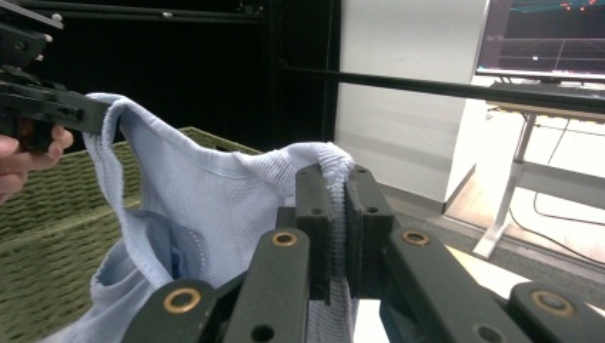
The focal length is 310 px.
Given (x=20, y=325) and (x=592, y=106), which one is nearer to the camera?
(x=20, y=325)

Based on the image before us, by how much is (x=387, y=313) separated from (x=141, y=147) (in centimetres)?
16.9

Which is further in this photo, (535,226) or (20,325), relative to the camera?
(535,226)

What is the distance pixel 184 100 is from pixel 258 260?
1468 mm

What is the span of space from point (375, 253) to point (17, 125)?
27.5 cm

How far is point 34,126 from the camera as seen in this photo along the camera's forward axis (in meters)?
0.247

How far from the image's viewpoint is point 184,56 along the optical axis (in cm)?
133.5

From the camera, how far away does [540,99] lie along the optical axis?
87.5 centimetres

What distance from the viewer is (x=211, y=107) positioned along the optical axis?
1524mm

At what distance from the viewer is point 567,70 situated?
1328 millimetres

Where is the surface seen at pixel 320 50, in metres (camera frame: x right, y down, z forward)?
(0.087, -0.566, 1.463)

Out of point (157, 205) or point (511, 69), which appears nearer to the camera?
point (157, 205)

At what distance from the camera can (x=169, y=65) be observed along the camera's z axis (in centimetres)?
129.5

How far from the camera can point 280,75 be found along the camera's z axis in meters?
1.578

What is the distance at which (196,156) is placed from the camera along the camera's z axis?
0.572 feet

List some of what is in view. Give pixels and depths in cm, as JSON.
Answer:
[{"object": "fabric", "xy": [331, 162], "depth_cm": 11.6}]

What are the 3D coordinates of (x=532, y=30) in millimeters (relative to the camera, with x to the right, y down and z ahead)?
(1012, -612, 1348)

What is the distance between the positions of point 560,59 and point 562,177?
1.708 feet
